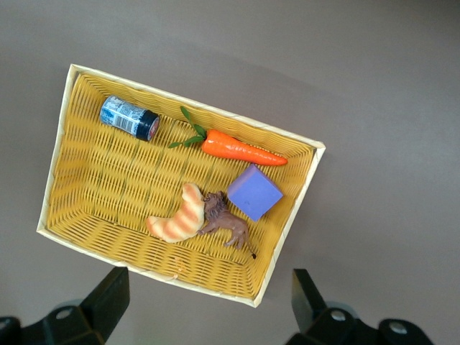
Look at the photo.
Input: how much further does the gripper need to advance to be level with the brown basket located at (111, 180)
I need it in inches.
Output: 13.1 in.
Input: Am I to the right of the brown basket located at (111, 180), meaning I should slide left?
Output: Yes.
